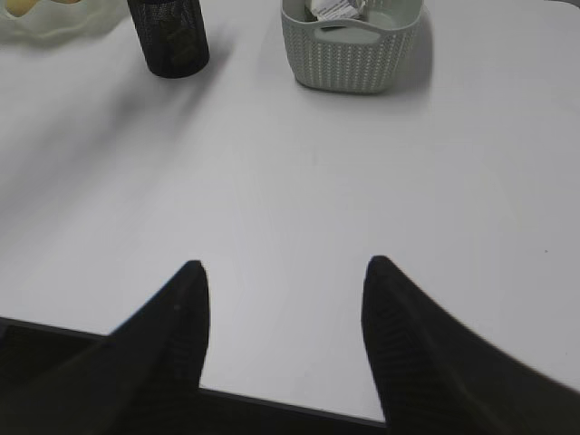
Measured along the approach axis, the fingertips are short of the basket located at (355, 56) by 38.3 cm.
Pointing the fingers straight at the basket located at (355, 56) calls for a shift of 7.8 cm right and 1.8 cm up.
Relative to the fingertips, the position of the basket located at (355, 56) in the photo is higher.
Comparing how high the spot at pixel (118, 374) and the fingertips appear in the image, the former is lower.
